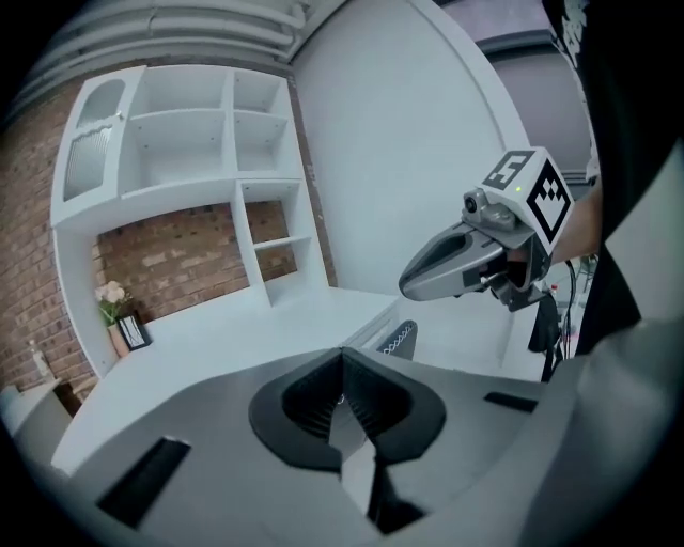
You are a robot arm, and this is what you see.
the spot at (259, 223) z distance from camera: 83 centimetres.
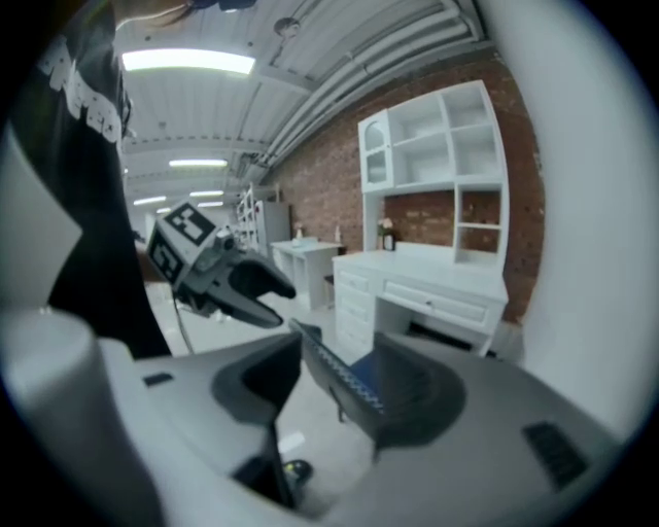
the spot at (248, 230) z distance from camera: 360 centimetres.
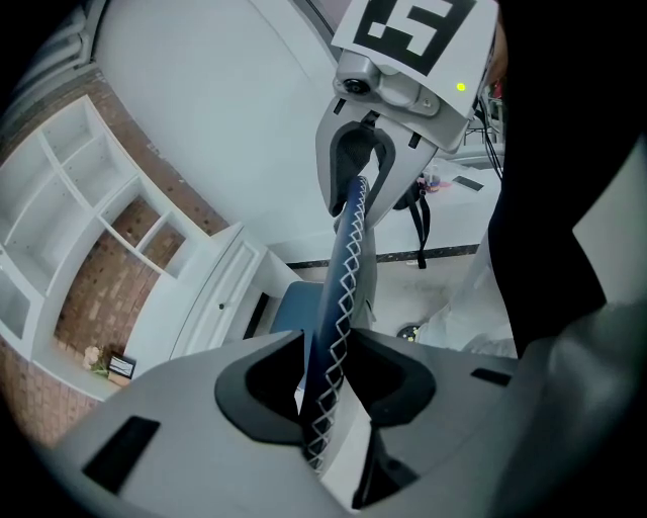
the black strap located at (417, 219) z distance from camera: 68 centimetres.
